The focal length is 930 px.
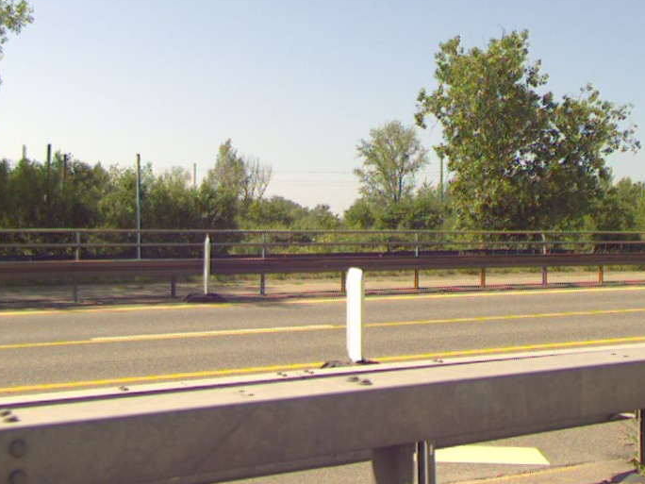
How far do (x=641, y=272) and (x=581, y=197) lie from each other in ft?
18.5

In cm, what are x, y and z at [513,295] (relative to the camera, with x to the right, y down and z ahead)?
(400, 108, 1969)

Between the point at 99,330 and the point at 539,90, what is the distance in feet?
70.6

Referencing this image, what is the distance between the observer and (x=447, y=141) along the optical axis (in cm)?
3363

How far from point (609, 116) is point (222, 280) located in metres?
18.4

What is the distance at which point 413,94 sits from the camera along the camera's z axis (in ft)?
107

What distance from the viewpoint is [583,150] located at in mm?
33029

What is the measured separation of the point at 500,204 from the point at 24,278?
17990 millimetres

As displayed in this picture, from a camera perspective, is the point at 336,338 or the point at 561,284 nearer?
the point at 336,338

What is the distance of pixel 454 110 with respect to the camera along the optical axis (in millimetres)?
31612

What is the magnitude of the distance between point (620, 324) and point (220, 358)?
295 inches

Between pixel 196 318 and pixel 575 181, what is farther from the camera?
pixel 575 181

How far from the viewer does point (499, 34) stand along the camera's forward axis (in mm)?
30854

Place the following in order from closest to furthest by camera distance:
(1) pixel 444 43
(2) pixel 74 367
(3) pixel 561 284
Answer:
(2) pixel 74 367 < (3) pixel 561 284 < (1) pixel 444 43

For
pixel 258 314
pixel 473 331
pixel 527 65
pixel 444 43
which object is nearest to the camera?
pixel 473 331

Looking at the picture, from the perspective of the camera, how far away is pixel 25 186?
22264 millimetres

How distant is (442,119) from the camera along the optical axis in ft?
106

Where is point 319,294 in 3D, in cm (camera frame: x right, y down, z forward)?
(-7, 102, 1884)

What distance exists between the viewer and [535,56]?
1232 inches

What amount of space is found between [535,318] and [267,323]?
15.9 feet

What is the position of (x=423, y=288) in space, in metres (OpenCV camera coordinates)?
(2.24, 0.99, 20.81)

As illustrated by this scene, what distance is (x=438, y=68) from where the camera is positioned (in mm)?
33709

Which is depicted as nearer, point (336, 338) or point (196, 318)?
point (336, 338)
